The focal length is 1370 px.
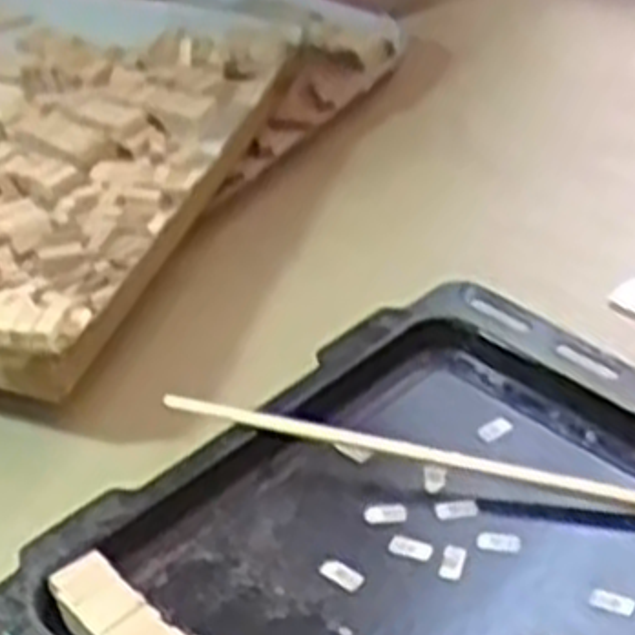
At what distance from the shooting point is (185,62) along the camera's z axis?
96.1cm

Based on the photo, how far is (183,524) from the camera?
67.1cm

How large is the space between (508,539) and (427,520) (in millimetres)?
40

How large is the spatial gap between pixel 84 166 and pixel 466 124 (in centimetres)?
27.3

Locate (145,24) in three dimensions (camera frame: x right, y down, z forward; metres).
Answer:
(-0.124, -0.210, 0.983)

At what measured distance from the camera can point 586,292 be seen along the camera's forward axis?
80.9cm

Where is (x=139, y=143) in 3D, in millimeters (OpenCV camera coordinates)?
(-115, -113, 886)

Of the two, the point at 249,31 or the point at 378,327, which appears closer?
the point at 378,327

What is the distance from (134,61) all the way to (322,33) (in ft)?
0.471

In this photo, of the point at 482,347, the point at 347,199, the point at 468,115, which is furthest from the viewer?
the point at 468,115

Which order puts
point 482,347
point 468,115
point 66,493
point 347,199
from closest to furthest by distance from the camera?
point 66,493 → point 482,347 → point 347,199 → point 468,115

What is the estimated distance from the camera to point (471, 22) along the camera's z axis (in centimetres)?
108.7

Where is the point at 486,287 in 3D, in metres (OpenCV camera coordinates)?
(0.097, -0.017, 0.790)

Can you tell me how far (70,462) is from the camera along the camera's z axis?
2.300 feet

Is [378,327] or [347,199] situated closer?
[378,327]

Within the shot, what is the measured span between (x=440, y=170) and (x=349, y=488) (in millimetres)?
281

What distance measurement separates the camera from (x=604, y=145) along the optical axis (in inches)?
36.61

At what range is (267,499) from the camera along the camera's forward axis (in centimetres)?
69.0

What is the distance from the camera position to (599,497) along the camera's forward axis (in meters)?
0.671

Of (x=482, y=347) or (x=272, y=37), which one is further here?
(x=272, y=37)

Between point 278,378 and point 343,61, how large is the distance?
34.3 cm

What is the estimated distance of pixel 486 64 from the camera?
1052 millimetres

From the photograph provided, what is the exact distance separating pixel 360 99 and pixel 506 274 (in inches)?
8.63
